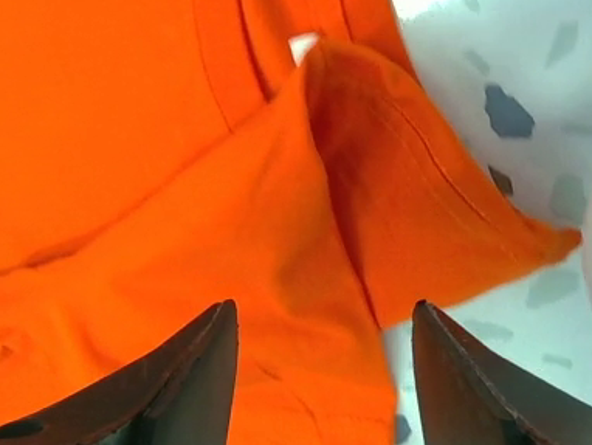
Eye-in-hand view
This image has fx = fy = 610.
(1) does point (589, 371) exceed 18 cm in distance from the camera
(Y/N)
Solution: Y.
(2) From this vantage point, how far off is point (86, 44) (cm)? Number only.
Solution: 24.0
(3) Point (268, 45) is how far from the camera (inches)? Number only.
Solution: 8.6
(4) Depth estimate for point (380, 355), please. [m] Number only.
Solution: 0.236
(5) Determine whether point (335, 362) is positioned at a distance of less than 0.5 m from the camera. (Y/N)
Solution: Y.
